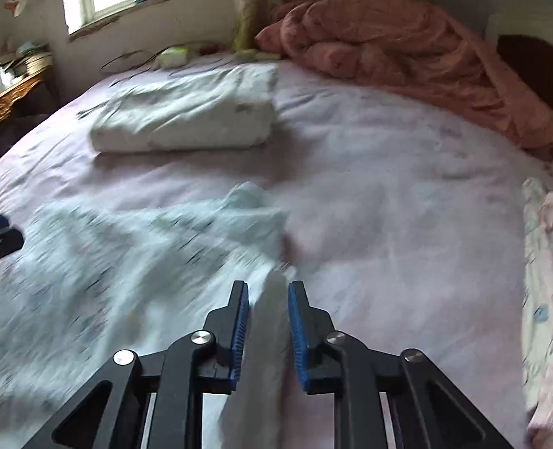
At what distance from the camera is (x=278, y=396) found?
5.04 inches

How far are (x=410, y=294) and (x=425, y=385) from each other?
5.89 inches

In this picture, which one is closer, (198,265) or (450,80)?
(198,265)

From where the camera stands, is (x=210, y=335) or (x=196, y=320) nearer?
(x=210, y=335)

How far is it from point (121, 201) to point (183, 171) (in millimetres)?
86

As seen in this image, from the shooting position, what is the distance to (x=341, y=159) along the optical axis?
1.056ft

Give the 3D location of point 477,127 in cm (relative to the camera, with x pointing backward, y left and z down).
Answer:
(-43.1, -46.9, -22.4)

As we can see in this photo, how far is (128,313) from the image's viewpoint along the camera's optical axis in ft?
0.441

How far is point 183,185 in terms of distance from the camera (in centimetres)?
28.3

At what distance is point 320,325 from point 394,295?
13.0 cm

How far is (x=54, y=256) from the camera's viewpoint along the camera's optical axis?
146 mm

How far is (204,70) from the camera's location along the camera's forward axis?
70.4cm

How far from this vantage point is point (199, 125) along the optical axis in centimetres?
30.3

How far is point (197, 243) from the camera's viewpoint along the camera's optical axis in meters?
0.170

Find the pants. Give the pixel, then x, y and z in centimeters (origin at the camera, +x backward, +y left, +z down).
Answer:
(121, 266), at (-15.2, 10.6, 2.9)

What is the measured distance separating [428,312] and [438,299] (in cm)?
1.8

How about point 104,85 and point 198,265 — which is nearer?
point 198,265

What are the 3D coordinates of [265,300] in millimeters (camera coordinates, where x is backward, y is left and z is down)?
(-142, 6, 43)
